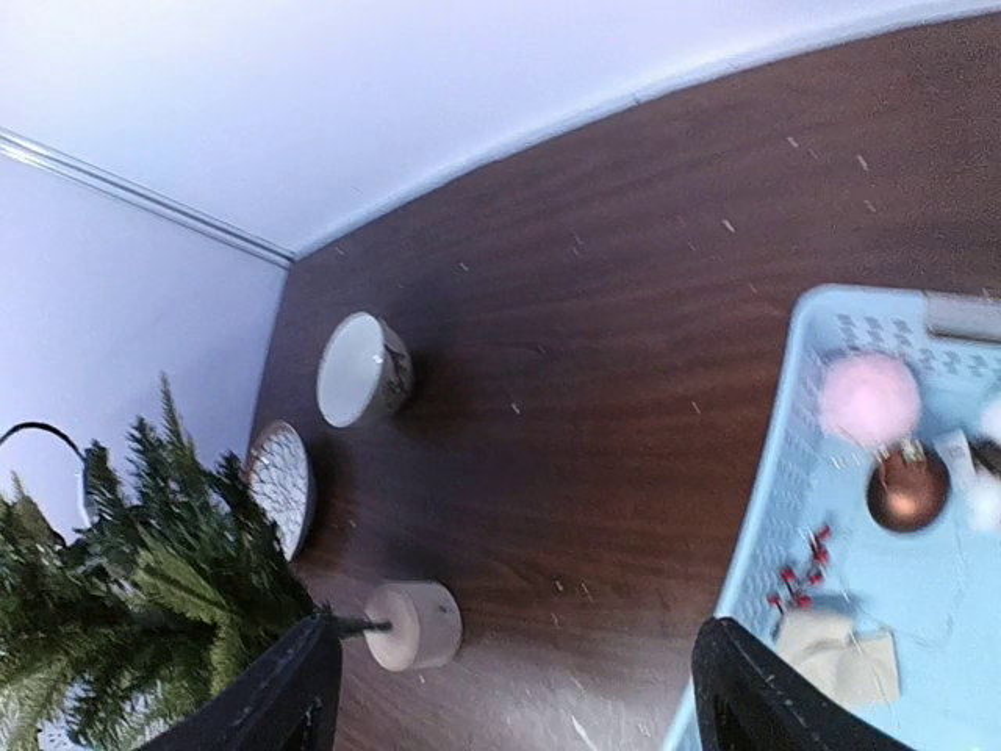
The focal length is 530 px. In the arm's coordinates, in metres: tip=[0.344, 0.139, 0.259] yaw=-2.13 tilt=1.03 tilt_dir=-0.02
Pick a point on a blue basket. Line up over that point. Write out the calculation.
Blue basket: at (926, 585)
Going straight down, the gripper lands at: (784, 592)
Offset right in the picture ≈ 0.083 m
Offset up in the picture ≈ -0.012 m
Picture right, in the arm's axes = (cos(yaw), sin(yaw)) = (cos(-2.13), sin(-2.13)) = (-0.531, -0.848)
Picture up, in the arm's axes = (-sin(yaw), cos(yaw)) = (0.848, -0.531)
Move = offset right × picture right + offset up × picture up = 0.083 × (-0.531, -0.848) + (-0.012) × (0.848, -0.531) = (-0.054, -0.064) m
Goal = tip + move = (0.344, 0.139) + (-0.054, -0.064) = (0.290, 0.075) m
Length of the move = √((-0.054)² + (-0.064)²) = 0.084 m
Lined up before moving (within 0.02 m)? 0.084 ≥ 0.02, so no
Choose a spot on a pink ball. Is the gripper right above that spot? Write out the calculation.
Pink ball: at (870, 399)
Going straight down, the gripper lands at: (784, 592)
Offset right in the picture ≈ 0.068 m
Offset up in the picture ≈ 0.090 m
Picture right, in the arm's axes = (cos(yaw), sin(yaw)) = (cos(-2.13), sin(-2.13)) = (-0.531, -0.848)
Picture up, in the arm's axes = (-sin(yaw), cos(yaw)) = (0.848, -0.531)
Move = offset right × picture right + offset up × picture up = 0.068 × (-0.531, -0.848) + 0.090 × (0.848, -0.531) = (0.040, -0.105) m
Goal = tip + move = (0.344, 0.139) + (0.040, -0.105) = (0.384, 0.034) m
Length of the move = √(0.040² + (-0.105)²) = 0.112 m
Lined up (within 0.02 m)? 0.112 ≥ 0.02, so no
